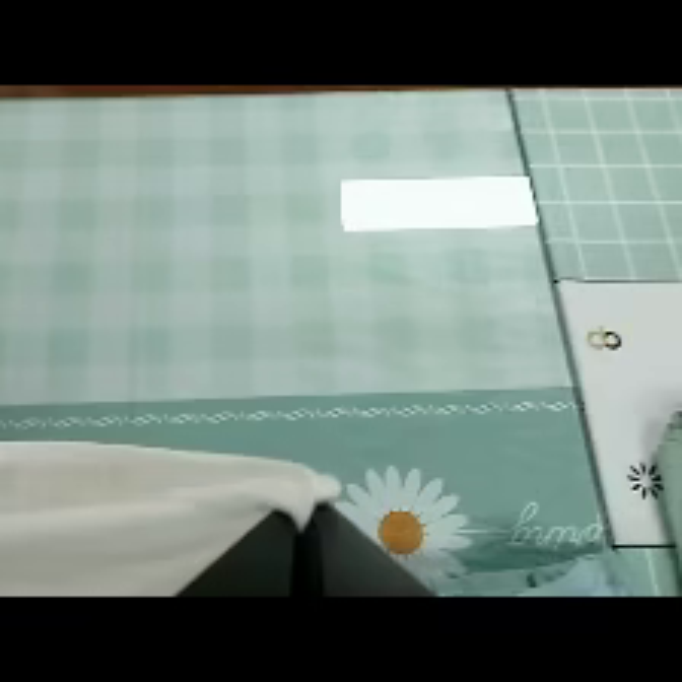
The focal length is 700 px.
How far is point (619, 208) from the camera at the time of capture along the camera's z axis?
2.461 feet

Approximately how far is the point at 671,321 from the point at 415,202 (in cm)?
28.3

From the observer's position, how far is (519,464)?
0.635 m

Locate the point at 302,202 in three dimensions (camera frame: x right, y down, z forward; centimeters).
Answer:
(0.7, -18.7, 73.8)

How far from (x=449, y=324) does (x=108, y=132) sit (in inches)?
16.74

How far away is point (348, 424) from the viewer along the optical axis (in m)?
0.642

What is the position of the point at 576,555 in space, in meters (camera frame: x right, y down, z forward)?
(0.242, 0.153, 0.604)

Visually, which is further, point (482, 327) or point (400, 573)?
point (482, 327)

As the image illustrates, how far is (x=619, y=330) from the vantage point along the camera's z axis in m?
0.693

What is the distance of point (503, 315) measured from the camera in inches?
27.26

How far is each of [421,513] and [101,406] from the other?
30.6 cm

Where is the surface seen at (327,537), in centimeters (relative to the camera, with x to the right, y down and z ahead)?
(0.7, 3.7, 16.1)

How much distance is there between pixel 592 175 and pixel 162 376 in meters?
0.512

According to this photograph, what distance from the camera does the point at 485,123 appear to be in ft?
2.585

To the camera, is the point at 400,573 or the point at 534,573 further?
the point at 534,573

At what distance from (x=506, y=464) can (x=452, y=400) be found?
76 mm

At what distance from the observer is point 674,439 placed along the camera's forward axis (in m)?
0.632

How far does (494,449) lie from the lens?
639 mm

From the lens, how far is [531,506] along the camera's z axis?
0.620 metres

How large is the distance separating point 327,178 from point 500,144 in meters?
0.200

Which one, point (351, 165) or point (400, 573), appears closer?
point (400, 573)
